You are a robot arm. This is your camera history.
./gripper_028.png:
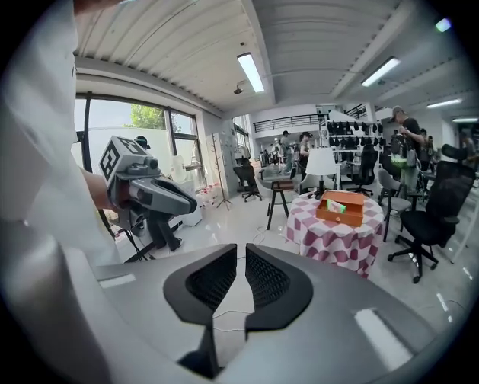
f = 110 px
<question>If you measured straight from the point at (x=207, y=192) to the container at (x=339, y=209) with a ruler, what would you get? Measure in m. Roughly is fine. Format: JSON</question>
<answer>{"estimate_m": 2.4}</answer>
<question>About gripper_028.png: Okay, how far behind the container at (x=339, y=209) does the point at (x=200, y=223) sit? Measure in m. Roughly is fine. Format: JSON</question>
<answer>{"estimate_m": 1.7}</answer>
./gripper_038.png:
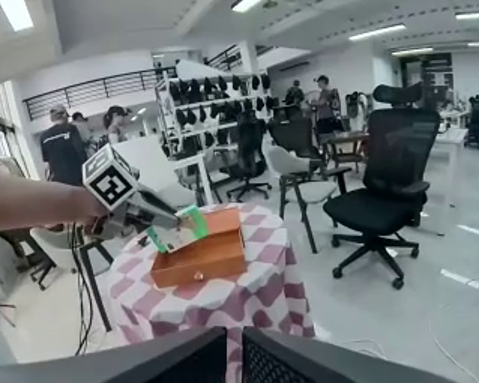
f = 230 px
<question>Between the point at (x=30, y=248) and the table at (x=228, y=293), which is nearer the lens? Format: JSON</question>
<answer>{"estimate": "table at (x=228, y=293)"}</answer>
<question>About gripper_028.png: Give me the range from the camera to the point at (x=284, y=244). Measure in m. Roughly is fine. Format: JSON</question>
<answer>{"estimate_m": 1.3}</answer>
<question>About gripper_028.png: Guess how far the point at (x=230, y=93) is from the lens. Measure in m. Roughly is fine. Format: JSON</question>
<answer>{"estimate_m": 2.6}</answer>
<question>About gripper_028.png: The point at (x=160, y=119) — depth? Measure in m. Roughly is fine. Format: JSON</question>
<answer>{"estimate_m": 2.0}</answer>
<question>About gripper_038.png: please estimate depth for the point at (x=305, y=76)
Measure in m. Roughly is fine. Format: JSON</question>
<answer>{"estimate_m": 5.8}</answer>
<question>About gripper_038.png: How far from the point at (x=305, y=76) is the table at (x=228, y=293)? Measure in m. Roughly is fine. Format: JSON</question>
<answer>{"estimate_m": 6.6}</answer>
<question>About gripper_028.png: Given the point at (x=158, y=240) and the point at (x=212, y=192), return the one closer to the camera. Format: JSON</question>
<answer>{"estimate": "point at (x=158, y=240)"}</answer>
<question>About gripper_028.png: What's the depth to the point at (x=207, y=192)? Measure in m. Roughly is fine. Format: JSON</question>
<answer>{"estimate_m": 2.6}</answer>
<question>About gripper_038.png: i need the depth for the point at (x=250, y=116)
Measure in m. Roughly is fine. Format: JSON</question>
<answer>{"estimate_m": 2.7}</answer>
